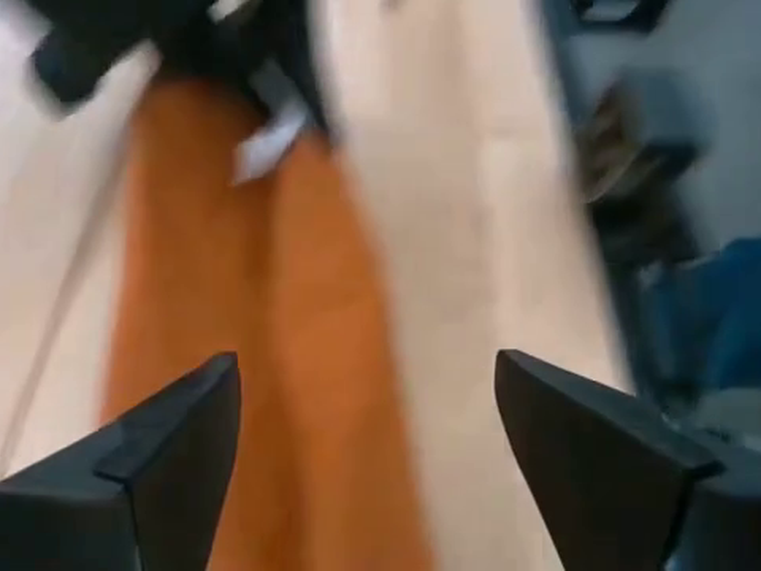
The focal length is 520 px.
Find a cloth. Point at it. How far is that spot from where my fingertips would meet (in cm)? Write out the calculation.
Where the fingertips would meet: pixel (365, 380), depth ≈ 11.0 cm
Cloth: pixel (252, 283), depth ≈ 22.1 cm
Ahead = object depth - fingertip depth = 22.1 - 11.0 = 11.1 cm
Right of the fingertips ≈ -3.8 cm
Down from the fingertips ≈ -2.2 cm
Distance = √(ahead² + right² + down²) = √(11.1² + (-3.8)² + (-2.2)²) = 11.9 cm
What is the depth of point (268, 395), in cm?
19.5
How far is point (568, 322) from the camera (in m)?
0.21
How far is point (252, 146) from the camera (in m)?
0.24
